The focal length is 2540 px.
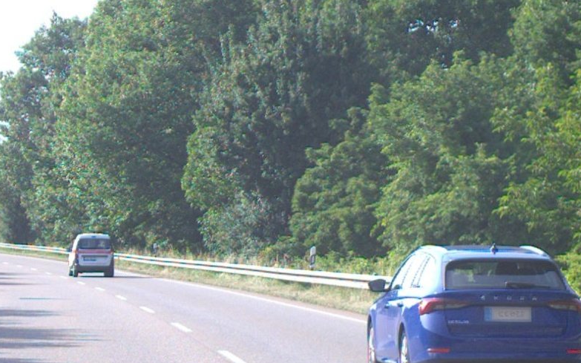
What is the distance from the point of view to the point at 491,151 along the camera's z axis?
6793cm

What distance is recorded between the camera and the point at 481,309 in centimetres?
2324

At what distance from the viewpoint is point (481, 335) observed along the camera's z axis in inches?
911

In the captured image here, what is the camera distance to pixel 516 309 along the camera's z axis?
23.1 m

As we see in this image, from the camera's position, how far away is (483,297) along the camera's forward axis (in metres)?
23.2
